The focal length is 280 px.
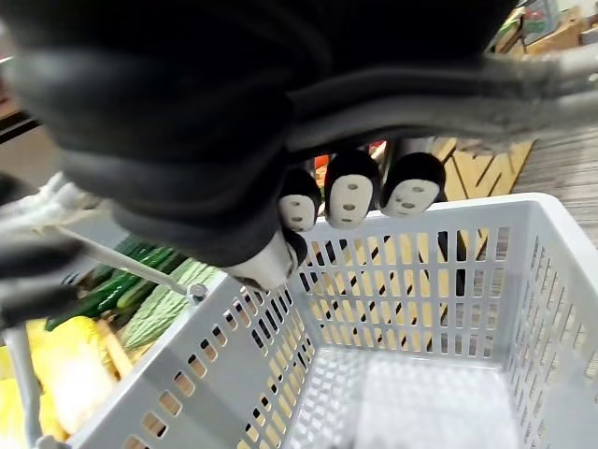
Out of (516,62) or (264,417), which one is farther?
(264,417)

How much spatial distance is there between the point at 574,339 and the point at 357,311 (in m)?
0.202

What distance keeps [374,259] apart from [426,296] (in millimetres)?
64

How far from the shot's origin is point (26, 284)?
138 mm

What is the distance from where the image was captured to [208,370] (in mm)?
228

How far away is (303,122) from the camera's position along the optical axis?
0.069 metres

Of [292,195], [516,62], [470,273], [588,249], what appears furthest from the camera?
[470,273]

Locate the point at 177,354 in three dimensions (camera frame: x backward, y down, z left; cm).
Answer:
(-20.7, 8.7, 8.4)

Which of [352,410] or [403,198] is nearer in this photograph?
[403,198]

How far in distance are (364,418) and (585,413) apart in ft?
0.684

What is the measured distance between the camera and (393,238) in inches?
10.76

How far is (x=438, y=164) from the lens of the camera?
84 mm

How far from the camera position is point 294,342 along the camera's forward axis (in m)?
0.338

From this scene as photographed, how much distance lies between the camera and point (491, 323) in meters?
0.270

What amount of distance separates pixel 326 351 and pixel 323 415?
0.076 m

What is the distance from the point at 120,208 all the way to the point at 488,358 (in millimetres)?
359

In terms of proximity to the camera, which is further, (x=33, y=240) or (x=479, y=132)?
(x=33, y=240)

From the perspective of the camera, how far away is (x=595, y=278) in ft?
0.421

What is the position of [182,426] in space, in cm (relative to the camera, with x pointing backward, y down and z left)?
(-20.3, 13.7, 7.8)

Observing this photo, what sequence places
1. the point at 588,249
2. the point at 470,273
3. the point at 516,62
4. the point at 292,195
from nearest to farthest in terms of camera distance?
the point at 516,62
the point at 292,195
the point at 588,249
the point at 470,273

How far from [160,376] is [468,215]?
0.267 m

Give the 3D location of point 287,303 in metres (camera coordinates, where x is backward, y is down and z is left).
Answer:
(-0.338, 0.082, 0.005)

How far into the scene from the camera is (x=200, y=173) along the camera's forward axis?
0.178ft
